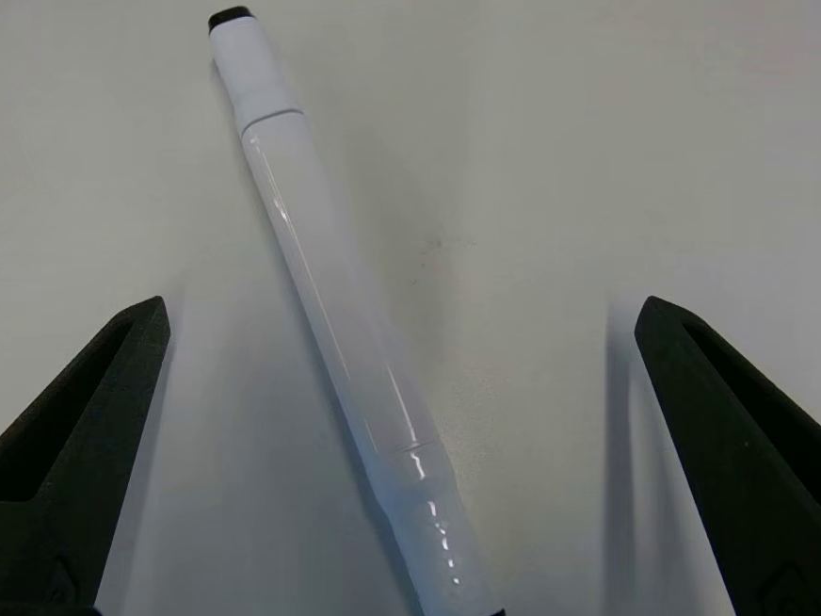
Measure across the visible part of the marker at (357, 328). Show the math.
Physical size ~ 1.6 cm
Edges: (317, 345), (387, 317)
Size in pixels = sqrt((387 - 317)**2 + (345 - 317)**2) = 75 px
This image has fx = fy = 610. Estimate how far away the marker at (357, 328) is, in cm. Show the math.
Distance from the camera = focal length * physical size / size in pixels = 610 * 1.6 / 75 = 13.0 cm
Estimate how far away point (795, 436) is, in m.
0.089
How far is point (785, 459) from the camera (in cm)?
8.9
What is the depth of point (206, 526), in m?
0.128
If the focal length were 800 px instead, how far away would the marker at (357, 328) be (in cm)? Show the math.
Distance from the camera = focal length * physical size / size in pixels = 800 * 1.6 / 75 = 17.1 cm
